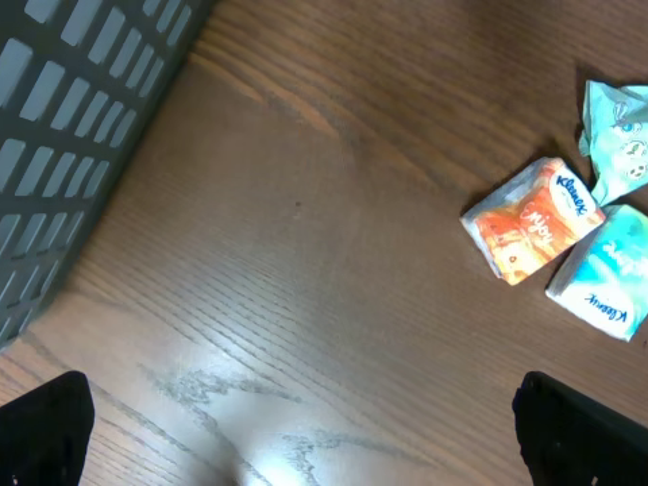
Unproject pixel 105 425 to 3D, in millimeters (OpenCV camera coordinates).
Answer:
(-164, 138, 318)

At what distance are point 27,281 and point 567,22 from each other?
39.2 cm

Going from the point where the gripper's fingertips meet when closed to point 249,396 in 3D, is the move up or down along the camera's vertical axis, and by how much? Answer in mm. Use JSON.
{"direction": "down", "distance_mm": 78}

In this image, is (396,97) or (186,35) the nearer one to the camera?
(186,35)

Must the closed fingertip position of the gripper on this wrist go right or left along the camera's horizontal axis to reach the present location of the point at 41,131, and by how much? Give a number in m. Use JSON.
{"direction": "left", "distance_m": 0.120}

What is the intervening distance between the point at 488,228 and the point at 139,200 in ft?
0.792

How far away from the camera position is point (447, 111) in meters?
0.312

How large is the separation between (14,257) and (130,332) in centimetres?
11.5

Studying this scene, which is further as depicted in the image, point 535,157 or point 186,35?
point 535,157

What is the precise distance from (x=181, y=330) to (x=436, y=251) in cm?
19.3

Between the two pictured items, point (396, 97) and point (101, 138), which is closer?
point (101, 138)

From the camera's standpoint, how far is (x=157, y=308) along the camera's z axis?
1.036 ft

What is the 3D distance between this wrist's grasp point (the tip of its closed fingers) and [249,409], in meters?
0.245

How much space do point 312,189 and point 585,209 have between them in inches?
6.93

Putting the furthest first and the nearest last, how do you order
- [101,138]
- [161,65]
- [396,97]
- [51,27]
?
[396,97] > [161,65] > [101,138] > [51,27]

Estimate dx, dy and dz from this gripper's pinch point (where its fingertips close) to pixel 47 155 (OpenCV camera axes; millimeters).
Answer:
(-127, -76, 108)

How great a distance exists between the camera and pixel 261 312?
0.316m

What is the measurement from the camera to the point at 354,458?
318mm

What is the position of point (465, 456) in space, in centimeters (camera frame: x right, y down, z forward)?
(10.1, 15.4, 31.8)

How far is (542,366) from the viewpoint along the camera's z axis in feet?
1.038

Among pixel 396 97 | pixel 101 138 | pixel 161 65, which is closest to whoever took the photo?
pixel 101 138

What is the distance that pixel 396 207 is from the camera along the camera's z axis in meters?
0.314

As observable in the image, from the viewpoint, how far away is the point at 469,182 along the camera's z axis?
31.3 cm

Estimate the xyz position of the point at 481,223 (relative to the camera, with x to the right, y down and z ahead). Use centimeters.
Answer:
(10.0, -1.2, 28.5)

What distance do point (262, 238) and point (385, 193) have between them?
93 mm

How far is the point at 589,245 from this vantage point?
0.289 m

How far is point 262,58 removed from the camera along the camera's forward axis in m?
0.312
